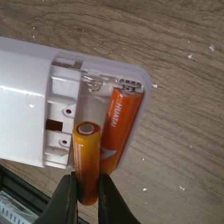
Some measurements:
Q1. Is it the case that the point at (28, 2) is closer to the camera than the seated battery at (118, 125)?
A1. No

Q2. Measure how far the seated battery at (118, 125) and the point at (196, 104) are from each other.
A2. 8.2 inches

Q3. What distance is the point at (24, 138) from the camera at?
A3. 3.1 inches

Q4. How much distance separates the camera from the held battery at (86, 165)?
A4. 3.2 inches

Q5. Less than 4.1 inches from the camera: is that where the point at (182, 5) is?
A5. No

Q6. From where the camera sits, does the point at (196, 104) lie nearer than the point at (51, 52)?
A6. No

